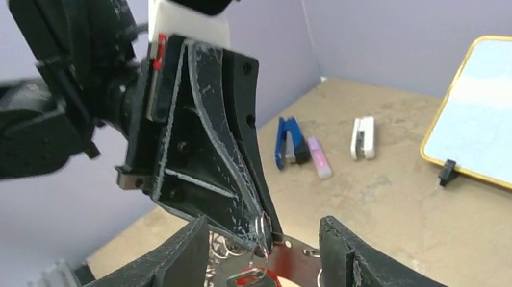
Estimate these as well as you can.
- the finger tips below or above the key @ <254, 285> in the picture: above
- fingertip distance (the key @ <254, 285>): 2.5 inches
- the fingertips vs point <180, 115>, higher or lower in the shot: lower
